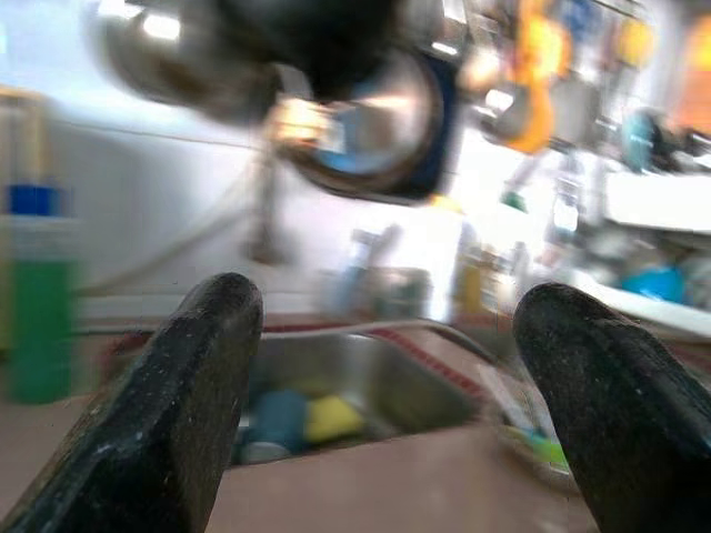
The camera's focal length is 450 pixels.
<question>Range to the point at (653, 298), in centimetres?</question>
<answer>About 90.9 cm</answer>
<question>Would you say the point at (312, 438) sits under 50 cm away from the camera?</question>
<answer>Nope</answer>
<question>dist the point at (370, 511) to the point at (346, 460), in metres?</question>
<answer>About 0.059 m</answer>
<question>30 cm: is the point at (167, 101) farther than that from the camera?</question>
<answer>Yep</answer>
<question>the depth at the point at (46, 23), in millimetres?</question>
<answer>About 568 mm</answer>
